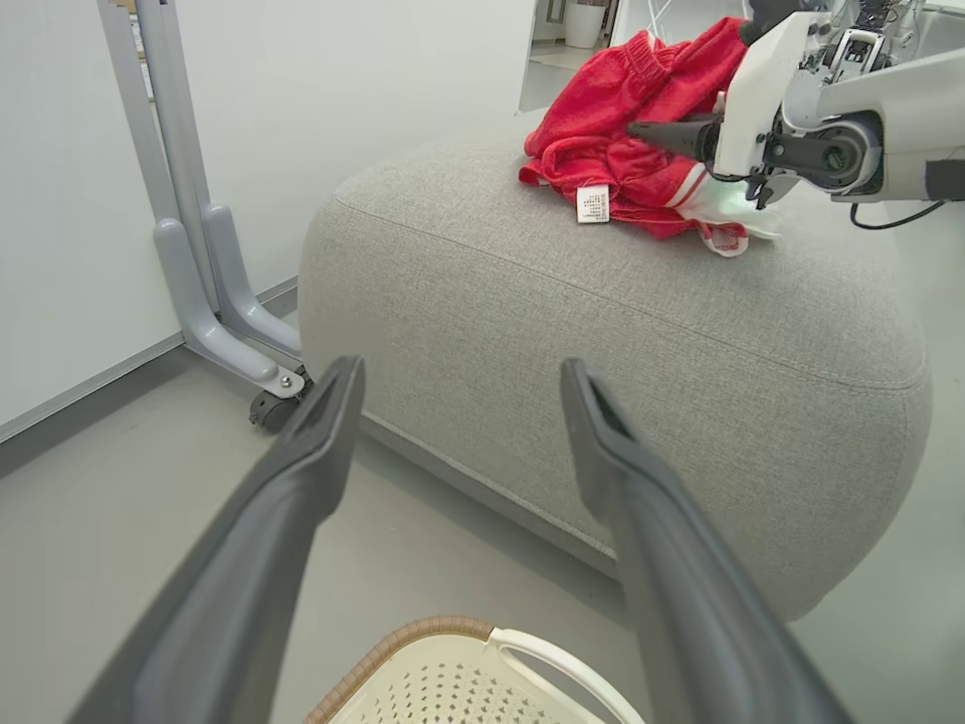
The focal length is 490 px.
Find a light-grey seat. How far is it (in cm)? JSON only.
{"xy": [608, 331], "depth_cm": 38.2}
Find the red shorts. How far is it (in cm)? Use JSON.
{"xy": [608, 122], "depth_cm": 41.2}
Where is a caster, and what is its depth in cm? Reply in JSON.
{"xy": [270, 412], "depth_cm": 68.6}
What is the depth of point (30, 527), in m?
0.556
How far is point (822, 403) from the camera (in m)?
0.331
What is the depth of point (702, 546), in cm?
7.8
